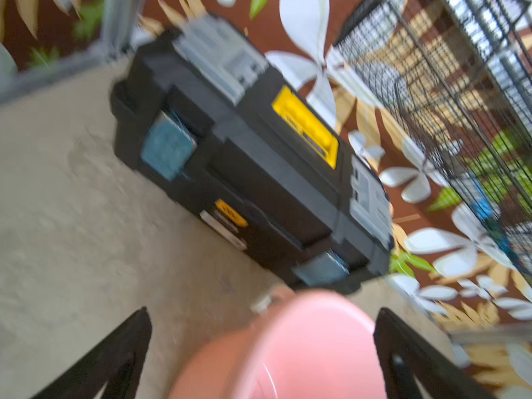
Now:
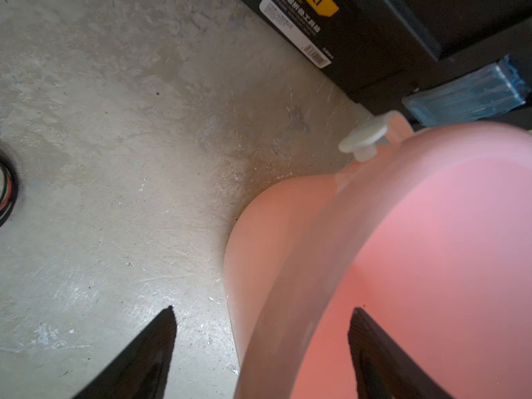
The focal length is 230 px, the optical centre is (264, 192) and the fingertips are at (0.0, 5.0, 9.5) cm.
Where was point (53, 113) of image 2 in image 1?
[19, 298]
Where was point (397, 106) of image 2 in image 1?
[288, 272]
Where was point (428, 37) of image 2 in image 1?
[294, 238]
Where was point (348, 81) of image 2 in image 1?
[259, 257]
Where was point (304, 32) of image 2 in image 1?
[230, 230]
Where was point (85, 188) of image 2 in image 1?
[20, 370]
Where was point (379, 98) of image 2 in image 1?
[279, 267]
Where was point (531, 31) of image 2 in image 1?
[332, 240]
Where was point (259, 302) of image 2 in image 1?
out of view
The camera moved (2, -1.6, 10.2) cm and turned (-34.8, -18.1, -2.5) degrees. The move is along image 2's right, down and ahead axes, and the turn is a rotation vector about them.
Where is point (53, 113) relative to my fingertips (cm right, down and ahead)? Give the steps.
Match in image 1: (19, 298)
Lens distortion: small
Corrected for the turn = (19, 298) rotated by (34.8, 18.1, 2.5) degrees = (146, 137)
Disparity in x = 146 − 53 = 93 px
Pixels from centre = 146 − 264 = -118 px
Depth = (focal length × move right − pixels from centre × move ahead) ÷ disparity = (230 × 2 − (-118) × 10.2) ÷ 93 = (460 − (-1203.6)) ÷ 93 = 1663.6 ÷ 93 = 17.9 cm
Right of the camera ≈ -16.5 cm
Down from the camera ≈ -5.8 cm
Offset = (right, down, depth) − fingertips = (-16.5, -5.8, 17.9) − (0.0, 5.0, 9.5) = (-16.5, -10.8, 8.4) cm
Between the fingers? no
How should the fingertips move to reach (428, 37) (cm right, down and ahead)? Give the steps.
Match in image 1: (294, 238)
Lens distortion: small, but non-square pixels can throw off triangulation
Depth by eye ≈ 16.2 cm
Right of the camera ≈ 11.6 cm
Down from the camera ≈ -10.3 cm
Offset = (right, down, depth) − fingertips = (11.6, -10.3, 16.2) − (0.0, 5.0, 9.5) = (11.6, -15.3, 6.7) cm
Between the fingers? no
